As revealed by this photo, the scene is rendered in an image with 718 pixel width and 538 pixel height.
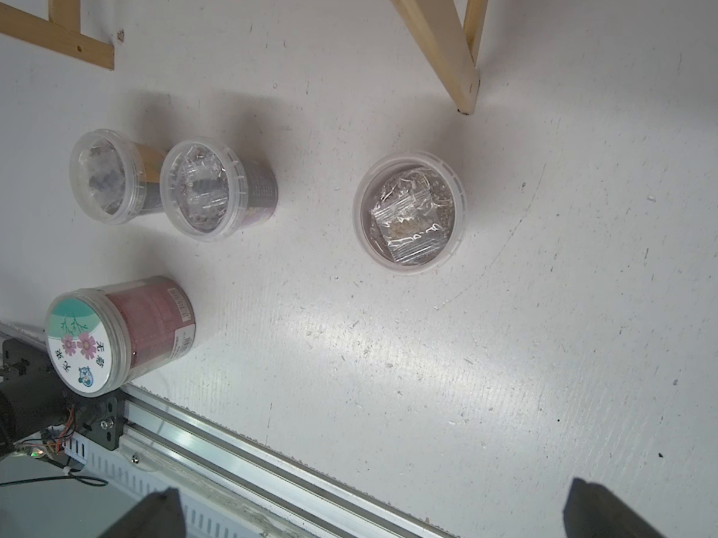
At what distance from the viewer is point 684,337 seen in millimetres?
251

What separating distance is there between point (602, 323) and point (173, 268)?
359 mm

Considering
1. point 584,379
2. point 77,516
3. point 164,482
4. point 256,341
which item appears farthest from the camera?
point 77,516

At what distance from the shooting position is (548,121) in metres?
0.26

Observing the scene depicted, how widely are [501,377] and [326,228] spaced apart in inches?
6.60

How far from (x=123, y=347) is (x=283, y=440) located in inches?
6.17

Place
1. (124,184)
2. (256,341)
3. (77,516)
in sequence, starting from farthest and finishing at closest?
(77,516)
(256,341)
(124,184)

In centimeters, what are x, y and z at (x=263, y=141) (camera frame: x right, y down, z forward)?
(-7.9, -9.8, 33.0)

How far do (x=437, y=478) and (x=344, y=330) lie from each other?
5.19 inches

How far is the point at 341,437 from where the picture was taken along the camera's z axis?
0.34m

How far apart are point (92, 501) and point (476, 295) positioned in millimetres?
500

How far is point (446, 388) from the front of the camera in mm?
307

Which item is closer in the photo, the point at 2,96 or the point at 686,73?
the point at 686,73

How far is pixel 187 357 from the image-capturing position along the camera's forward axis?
0.39 meters

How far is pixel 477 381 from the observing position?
0.979 ft

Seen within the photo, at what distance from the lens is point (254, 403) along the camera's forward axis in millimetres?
370

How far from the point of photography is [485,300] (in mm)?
288

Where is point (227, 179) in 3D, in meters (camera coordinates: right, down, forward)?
(-0.089, -0.057, 0.273)

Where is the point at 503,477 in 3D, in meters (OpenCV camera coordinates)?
(0.108, 0.147, 0.301)

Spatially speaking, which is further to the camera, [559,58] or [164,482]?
[164,482]

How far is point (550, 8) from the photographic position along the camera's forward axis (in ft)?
0.83

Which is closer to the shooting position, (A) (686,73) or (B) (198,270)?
(A) (686,73)

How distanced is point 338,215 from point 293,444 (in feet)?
0.66
